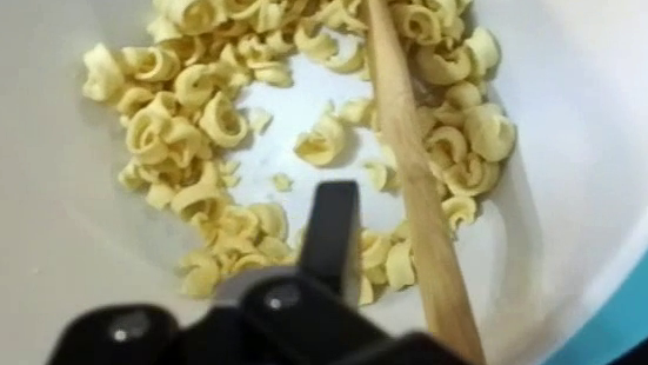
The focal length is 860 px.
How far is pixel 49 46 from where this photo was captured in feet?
1.209

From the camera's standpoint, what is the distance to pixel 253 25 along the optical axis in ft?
1.281

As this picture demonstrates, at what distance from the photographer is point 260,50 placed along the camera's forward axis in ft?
1.269

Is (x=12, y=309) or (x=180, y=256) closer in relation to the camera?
(x=12, y=309)

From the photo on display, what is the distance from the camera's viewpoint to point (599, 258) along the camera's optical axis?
0.203m

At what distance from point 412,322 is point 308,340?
215mm

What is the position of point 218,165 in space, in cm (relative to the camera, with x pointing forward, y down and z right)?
(39.0, -0.8, -4.6)

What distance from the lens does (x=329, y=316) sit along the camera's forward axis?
114 millimetres

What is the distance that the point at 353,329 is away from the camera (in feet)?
0.359

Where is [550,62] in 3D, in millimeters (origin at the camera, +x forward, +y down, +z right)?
(324, -46, 88)

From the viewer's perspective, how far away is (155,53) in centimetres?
38.2

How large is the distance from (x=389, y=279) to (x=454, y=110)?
3.02 inches

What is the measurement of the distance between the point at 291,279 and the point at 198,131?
26.4cm

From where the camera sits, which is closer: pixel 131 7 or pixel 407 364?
pixel 407 364

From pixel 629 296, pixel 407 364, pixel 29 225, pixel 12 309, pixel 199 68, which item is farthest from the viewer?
pixel 199 68

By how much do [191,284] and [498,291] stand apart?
122mm

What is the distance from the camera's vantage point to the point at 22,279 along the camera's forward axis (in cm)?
30.9

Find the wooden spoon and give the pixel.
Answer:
[420,181]
